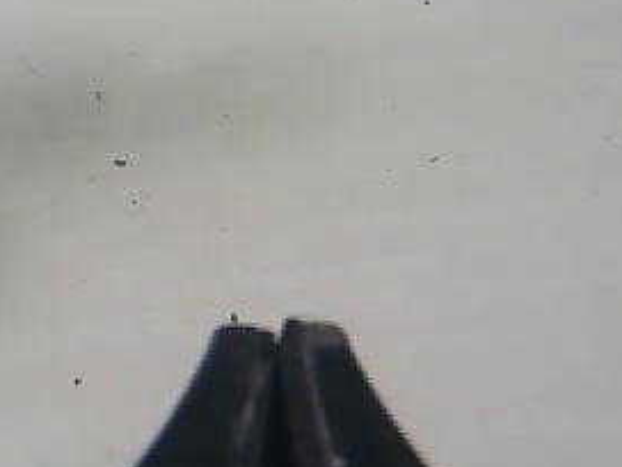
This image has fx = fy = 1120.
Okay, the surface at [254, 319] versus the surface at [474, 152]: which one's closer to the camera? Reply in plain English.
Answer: The surface at [254, 319] sits closer.
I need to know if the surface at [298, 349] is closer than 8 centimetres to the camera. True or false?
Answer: false
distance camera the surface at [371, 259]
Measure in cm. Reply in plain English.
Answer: Looks like 42 centimetres.
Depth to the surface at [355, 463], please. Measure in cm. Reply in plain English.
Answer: Looks like 9 centimetres.
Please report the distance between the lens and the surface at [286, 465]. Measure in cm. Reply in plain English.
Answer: Estimated at 10 centimetres.
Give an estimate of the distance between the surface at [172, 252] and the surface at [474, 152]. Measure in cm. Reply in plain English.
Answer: 13 centimetres or so.
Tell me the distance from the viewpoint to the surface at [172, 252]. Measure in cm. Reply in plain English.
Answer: It's roughly 44 centimetres from the lens.
